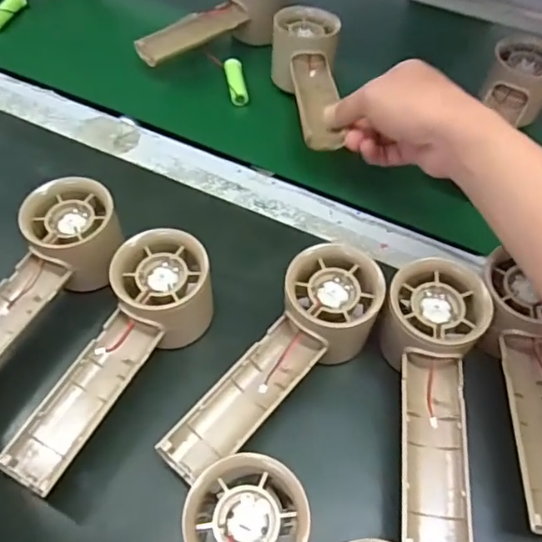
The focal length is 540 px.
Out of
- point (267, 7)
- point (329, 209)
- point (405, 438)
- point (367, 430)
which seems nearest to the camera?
point (405, 438)

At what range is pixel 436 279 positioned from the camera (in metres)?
0.321

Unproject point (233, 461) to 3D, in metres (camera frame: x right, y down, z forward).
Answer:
(-0.018, 0.090, 0.254)

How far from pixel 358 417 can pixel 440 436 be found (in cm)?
5.1

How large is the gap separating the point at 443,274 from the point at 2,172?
342mm

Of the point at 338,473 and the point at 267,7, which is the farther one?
the point at 267,7

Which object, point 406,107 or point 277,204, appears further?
point 277,204

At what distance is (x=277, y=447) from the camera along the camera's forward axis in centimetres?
31.3

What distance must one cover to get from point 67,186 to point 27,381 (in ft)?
0.443

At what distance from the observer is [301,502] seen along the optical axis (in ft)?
0.809

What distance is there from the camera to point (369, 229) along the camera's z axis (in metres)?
0.402

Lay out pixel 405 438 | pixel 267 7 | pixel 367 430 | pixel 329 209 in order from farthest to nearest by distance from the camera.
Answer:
1. pixel 267 7
2. pixel 329 209
3. pixel 367 430
4. pixel 405 438

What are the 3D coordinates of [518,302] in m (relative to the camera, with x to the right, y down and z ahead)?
(0.145, 0.018, 0.314)

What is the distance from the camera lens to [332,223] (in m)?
0.405

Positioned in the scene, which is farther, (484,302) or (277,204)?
(277,204)

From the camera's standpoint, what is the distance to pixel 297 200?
0.416 meters

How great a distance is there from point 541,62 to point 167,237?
35.0cm

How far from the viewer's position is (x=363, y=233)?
0.400 m

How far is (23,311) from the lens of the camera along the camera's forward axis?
1.087 feet

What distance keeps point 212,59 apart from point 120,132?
124mm

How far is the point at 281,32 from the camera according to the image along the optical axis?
1.537ft

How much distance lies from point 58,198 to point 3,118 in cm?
16.0

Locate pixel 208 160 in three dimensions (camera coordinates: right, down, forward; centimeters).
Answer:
(-5.1, -9.0, 44.0)
